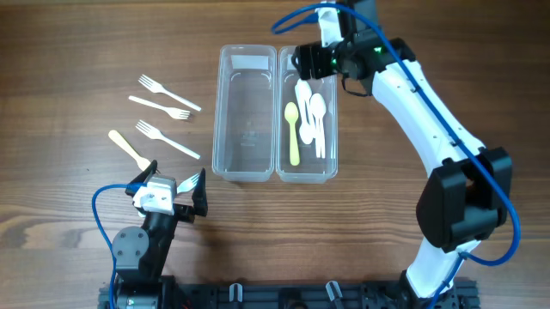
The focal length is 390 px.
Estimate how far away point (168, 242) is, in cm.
68.8
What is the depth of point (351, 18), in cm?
62.7
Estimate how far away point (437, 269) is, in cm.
58.2
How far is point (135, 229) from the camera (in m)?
0.607
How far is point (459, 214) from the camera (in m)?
0.470
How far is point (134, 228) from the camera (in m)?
0.607
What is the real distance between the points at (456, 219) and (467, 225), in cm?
2.4
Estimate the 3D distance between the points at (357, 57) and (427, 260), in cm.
33.1
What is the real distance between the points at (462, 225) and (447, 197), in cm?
5.8
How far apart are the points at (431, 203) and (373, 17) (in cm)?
30.6
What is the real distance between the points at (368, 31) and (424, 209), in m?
0.291
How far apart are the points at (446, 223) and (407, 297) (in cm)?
28.5
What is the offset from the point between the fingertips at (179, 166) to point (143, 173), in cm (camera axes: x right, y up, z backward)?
-5.8, -1.4, 3.1
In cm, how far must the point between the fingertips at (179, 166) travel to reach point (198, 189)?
8.0
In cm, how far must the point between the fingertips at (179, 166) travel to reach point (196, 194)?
8.9
